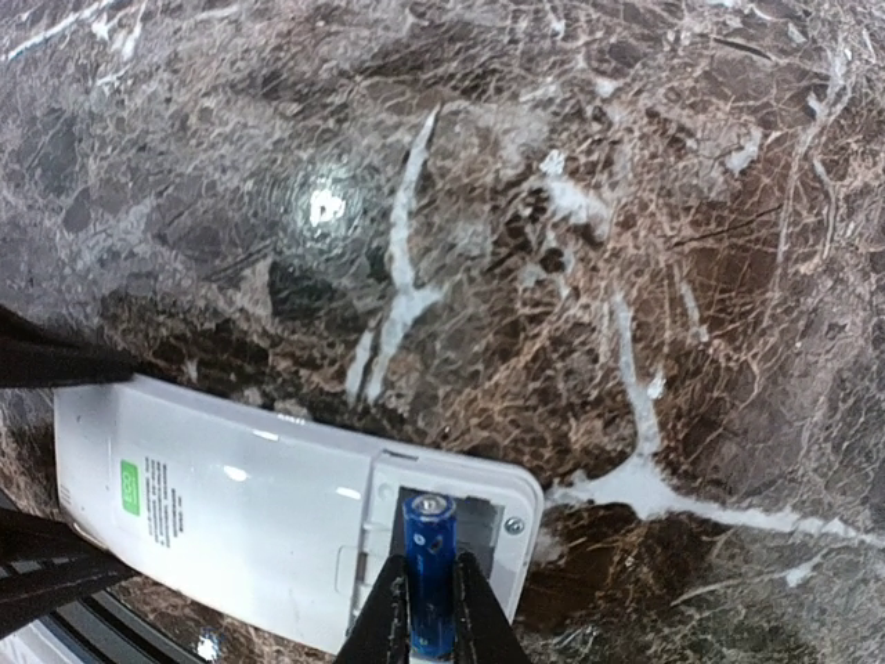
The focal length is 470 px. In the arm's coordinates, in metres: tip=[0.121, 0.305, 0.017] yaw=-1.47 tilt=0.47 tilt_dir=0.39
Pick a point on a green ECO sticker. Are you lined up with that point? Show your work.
Green ECO sticker: at (127, 469)
Where the gripper would land: (431, 573)
Error right in the image ≈ -0.079 m
Error up in the image ≈ 0.017 m
Image right, in the arm's axes = (cos(yaw), sin(yaw)) = (cos(-1.47), sin(-1.47)) = (0.101, -0.995)
Image up, in the arm's axes = (-sin(yaw), cos(yaw)) = (0.995, 0.101)
Move = error right × image right + error up × image up = -0.079 × (0.101, -0.995) + 0.017 × (0.995, 0.101) = (0.009, 0.080) m
Goal = tip + move = (0.121, 0.305) + (0.009, 0.080) = (0.130, 0.385) m
Length of the move = √(0.009² + 0.080²) = 0.081 m
Lined up (within 0.02 m)? 0.081 ≥ 0.02, so no
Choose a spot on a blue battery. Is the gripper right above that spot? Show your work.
Blue battery: at (429, 515)
Where the gripper would land: (431, 573)
Error right in the image ≈ 0.001 m
Error up in the image ≈ 0.018 m
Image right, in the arm's axes = (cos(yaw), sin(yaw)) = (cos(-1.47), sin(-1.47)) = (0.101, -0.995)
Image up, in the arm's axes = (-sin(yaw), cos(yaw)) = (0.995, 0.101)
Move = error right × image right + error up × image up = 0.001 × (0.101, -0.995) + 0.018 × (0.995, 0.101) = (0.018, 0.001) m
Goal = tip + move = (0.121, 0.305) + (0.018, 0.001) = (0.139, 0.306) m
Length of the move = √(0.018² + 0.001²) = 0.018 m
Lined up (within 0.02 m)? 0.018 < 0.02, so yes
